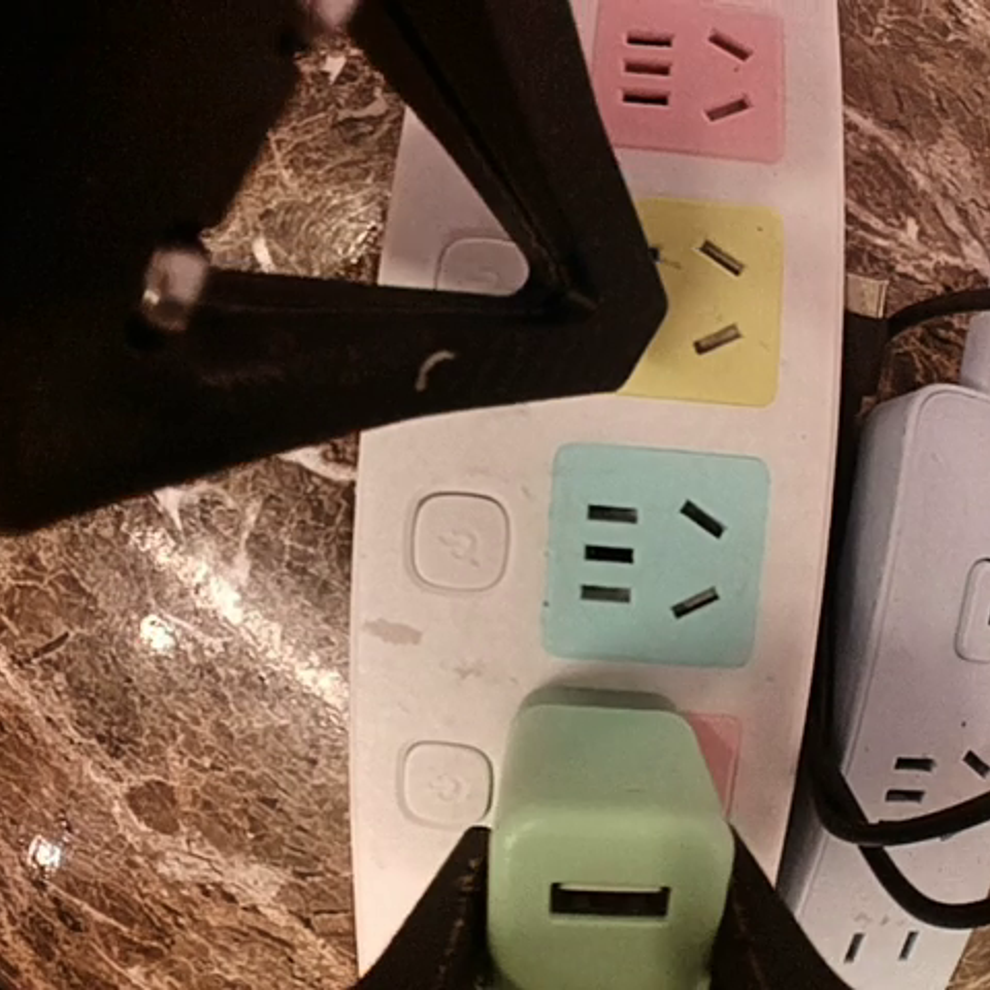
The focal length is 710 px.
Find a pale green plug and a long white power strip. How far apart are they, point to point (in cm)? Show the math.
Pale green plug: at (611, 844), depth ≈ 6.7 cm
Long white power strip: at (625, 541), depth ≈ 10.9 cm
Offset across the image ≈ 2.9 cm
Depth offset = 10.9 − 6.7 = 4.2 cm
Distance = √(offset across the image² + depth offset²) = √(2.9² + 4.2²) = 5.1 cm
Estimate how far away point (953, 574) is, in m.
0.111
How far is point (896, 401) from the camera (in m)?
0.116
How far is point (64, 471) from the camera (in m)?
0.038
